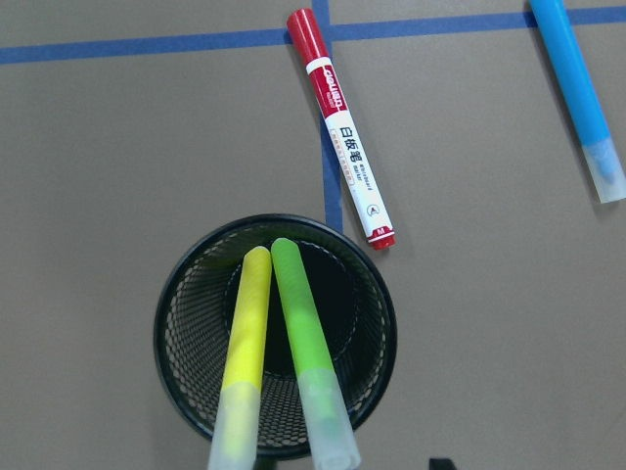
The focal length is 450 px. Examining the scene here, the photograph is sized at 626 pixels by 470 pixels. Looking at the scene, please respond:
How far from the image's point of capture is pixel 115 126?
0.880ft

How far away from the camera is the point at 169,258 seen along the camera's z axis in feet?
0.865

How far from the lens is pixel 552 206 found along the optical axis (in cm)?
26.4

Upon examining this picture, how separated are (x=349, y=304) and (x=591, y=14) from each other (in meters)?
0.228

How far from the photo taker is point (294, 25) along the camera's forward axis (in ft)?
0.853

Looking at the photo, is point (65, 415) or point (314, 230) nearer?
point (314, 230)

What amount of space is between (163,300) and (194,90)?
0.150 m

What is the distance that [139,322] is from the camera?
0.261 m

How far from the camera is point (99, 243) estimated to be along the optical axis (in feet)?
0.867

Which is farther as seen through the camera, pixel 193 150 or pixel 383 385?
pixel 193 150

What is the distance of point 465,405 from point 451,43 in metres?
0.213

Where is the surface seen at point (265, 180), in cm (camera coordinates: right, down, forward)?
(-2.8, -3.1, 26.6)

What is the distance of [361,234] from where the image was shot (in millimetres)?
264

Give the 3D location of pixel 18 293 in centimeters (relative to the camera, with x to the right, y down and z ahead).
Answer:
(-17.2, 3.5, 26.3)

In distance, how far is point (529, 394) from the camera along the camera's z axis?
258mm

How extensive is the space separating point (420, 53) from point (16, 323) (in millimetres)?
286

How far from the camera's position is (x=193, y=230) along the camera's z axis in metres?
0.264

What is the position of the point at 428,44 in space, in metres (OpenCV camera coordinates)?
(0.069, -0.113, 0.270)

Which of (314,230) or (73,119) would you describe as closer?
(314,230)

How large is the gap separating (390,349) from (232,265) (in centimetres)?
10.0

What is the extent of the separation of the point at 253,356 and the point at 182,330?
2.09 inches
